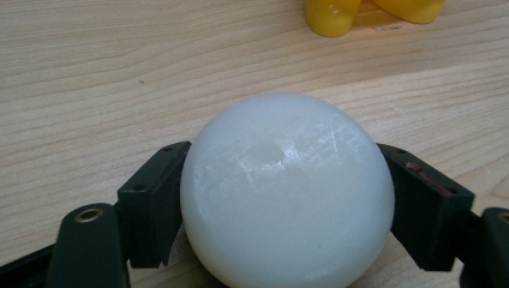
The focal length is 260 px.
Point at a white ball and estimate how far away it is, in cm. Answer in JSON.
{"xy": [287, 192], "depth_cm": 7.0}
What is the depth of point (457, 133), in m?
0.128
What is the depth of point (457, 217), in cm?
6.5
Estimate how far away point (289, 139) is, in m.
0.075
